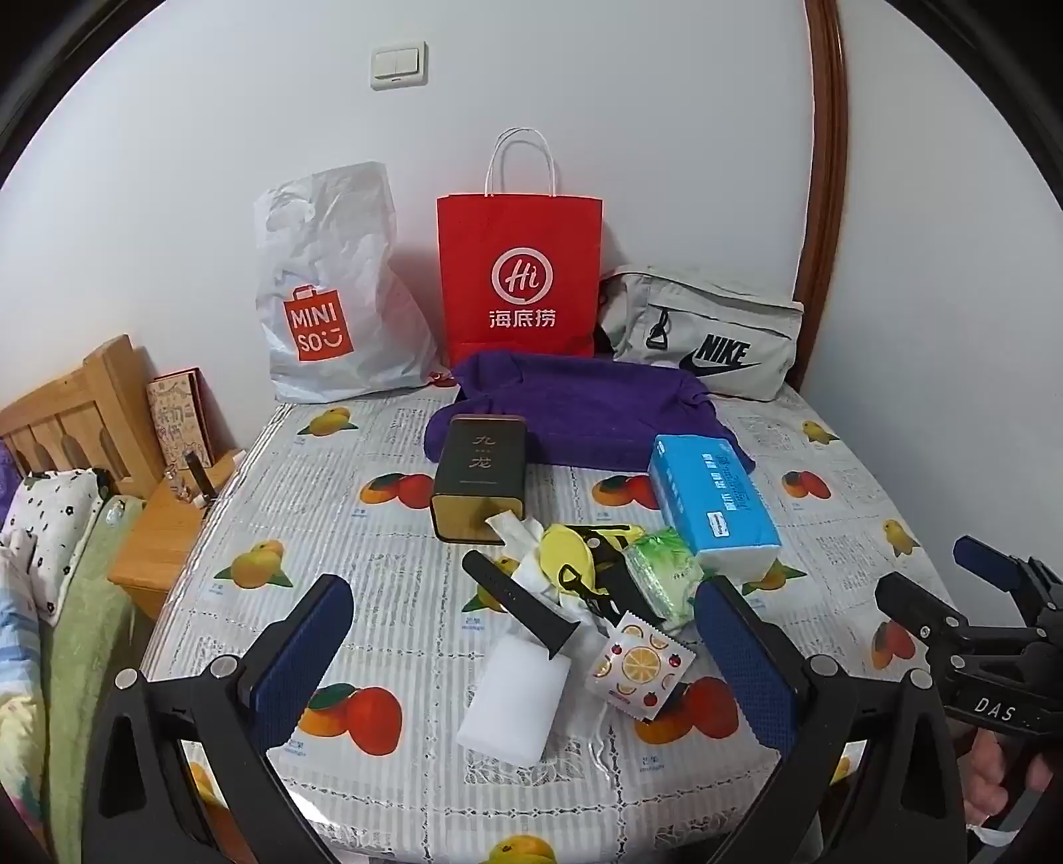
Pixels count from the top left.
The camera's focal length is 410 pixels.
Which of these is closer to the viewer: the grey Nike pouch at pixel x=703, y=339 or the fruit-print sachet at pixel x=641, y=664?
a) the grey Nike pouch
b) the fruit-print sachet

b

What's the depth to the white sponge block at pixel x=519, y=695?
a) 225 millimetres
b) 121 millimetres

a

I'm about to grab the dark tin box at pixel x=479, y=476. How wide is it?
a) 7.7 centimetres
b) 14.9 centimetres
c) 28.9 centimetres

a

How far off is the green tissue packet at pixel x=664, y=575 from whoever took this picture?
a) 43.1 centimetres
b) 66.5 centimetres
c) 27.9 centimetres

c

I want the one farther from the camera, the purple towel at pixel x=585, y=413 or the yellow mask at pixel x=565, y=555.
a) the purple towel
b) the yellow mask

a

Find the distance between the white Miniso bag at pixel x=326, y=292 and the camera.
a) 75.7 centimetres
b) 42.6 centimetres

b

